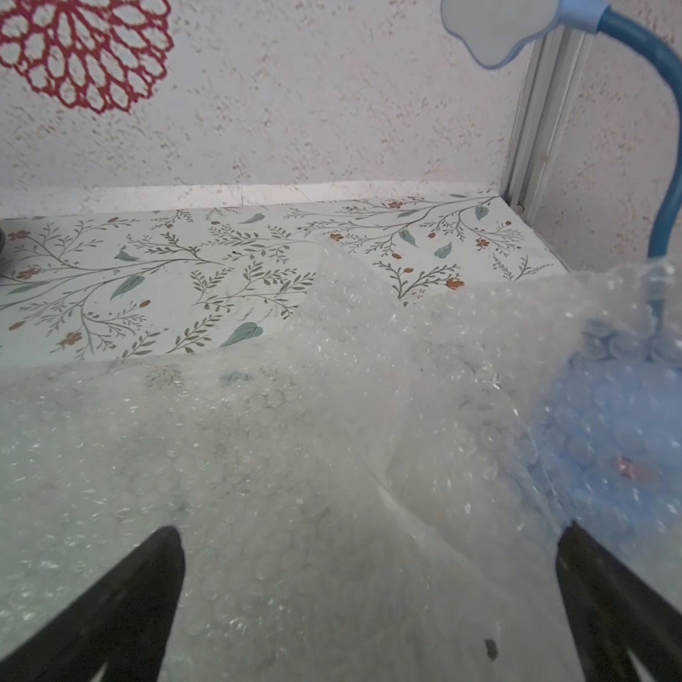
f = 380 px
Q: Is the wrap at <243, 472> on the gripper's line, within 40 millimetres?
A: no
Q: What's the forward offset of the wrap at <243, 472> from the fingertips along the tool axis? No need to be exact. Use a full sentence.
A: Moving straight along its axis, the tool tip reaches the level of the wrap at <243, 472> after 85 millimetres.
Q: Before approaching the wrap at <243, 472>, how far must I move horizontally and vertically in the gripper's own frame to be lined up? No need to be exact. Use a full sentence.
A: The in-plane displacement from the gripper axis to the wrap at <243, 472> amounts to 68 millimetres to the left and 60 millimetres down.
